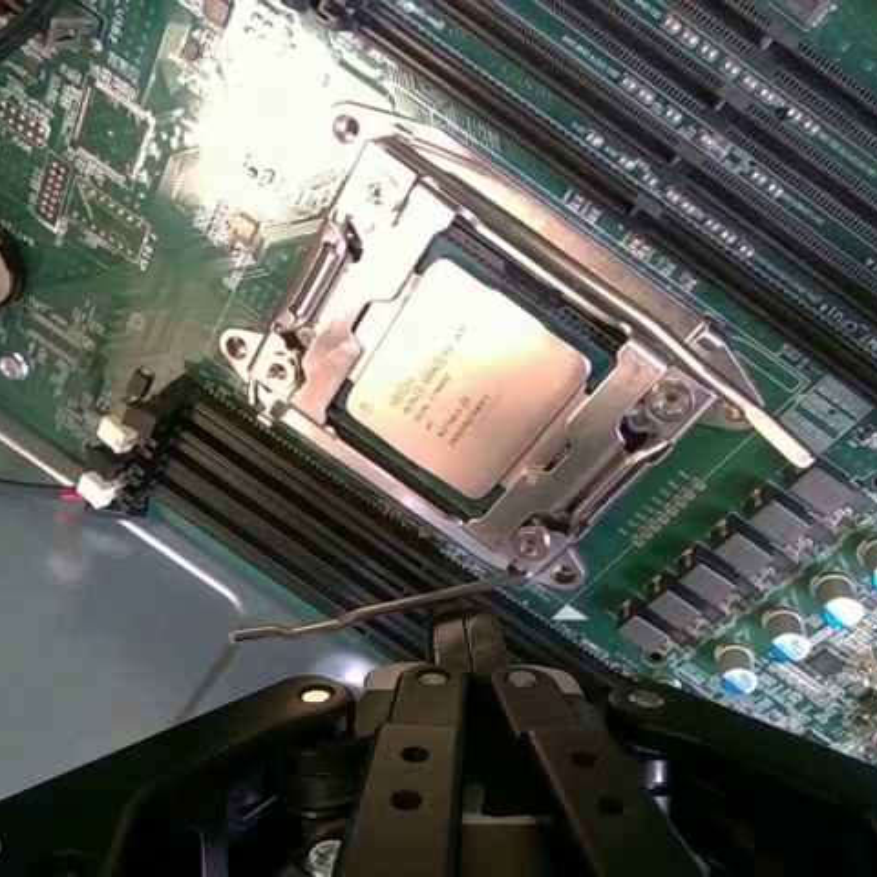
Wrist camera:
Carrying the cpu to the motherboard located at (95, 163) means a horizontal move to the left in the frame.
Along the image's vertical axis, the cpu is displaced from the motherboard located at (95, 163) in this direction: down.
